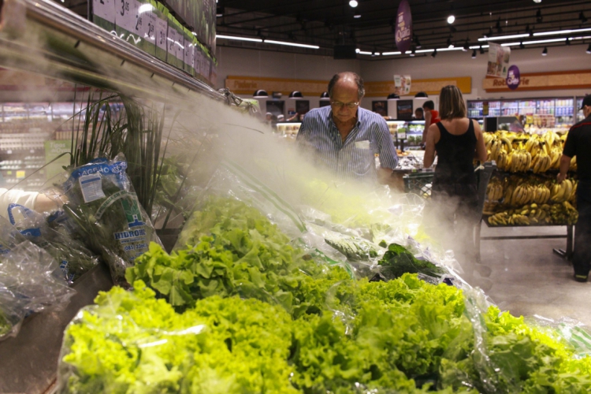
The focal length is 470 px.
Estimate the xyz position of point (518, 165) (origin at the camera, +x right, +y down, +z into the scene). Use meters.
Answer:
(2.96, -0.41, 6.27)

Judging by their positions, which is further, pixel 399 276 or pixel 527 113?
pixel 527 113

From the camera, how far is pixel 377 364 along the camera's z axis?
1.00 m

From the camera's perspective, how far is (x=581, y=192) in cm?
550

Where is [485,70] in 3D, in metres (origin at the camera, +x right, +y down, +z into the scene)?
(8.03, -5.33, 19.88)

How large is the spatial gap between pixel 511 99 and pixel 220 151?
18.8 m

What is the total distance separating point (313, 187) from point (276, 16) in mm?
15976

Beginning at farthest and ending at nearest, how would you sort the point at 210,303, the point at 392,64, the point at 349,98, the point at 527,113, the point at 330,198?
the point at 392,64 > the point at 527,113 > the point at 349,98 > the point at 330,198 > the point at 210,303

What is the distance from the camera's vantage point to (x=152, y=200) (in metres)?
1.77

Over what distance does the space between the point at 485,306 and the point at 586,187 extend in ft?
16.5

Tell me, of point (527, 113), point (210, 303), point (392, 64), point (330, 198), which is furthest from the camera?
point (392, 64)

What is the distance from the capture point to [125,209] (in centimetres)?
154

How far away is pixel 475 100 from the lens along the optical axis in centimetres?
1902

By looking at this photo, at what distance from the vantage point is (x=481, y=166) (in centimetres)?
549

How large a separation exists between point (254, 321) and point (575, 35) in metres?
18.2

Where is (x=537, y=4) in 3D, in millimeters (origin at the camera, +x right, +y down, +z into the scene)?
(8806, -7001, 17125)

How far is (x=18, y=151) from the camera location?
5258mm

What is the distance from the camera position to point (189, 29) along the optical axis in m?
3.09

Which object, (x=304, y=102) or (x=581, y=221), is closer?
(x=581, y=221)

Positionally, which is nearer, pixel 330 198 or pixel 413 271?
pixel 413 271

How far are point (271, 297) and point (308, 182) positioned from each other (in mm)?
1657

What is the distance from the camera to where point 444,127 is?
5.08 metres

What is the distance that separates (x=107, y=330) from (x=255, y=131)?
1.94 metres
